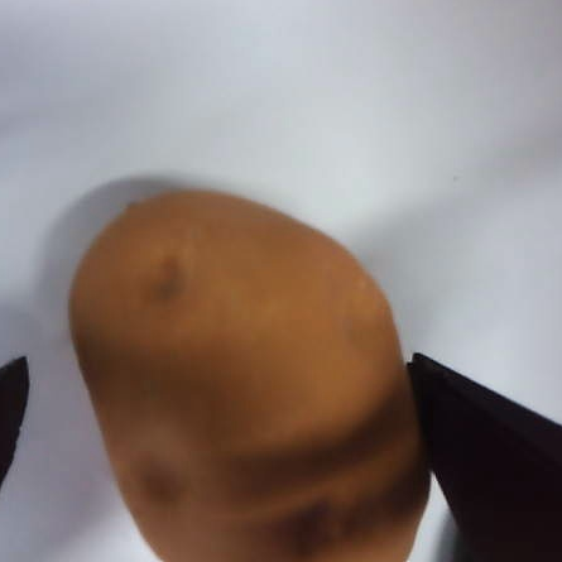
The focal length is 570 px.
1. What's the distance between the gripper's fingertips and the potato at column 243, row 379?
approx. 0.032 m
